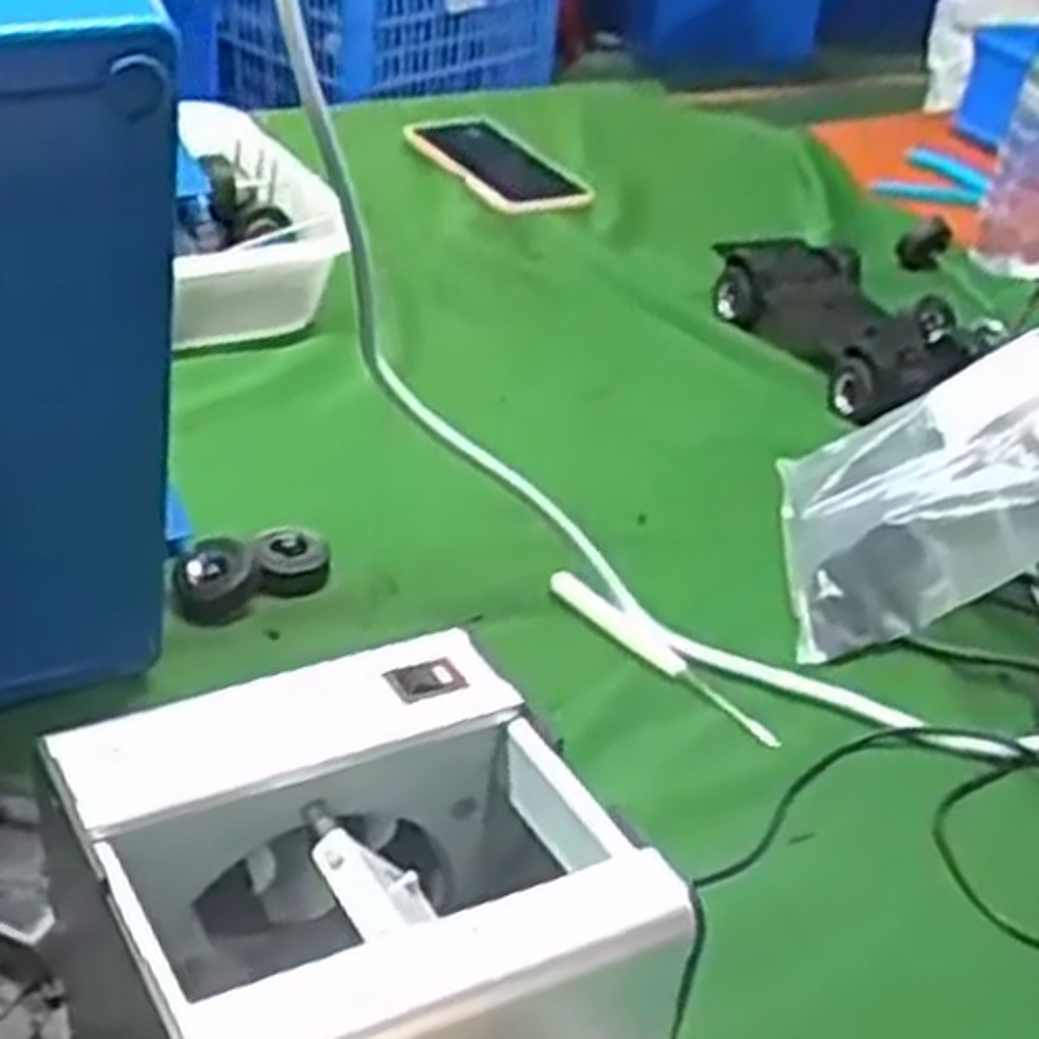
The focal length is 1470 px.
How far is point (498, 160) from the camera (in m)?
1.112
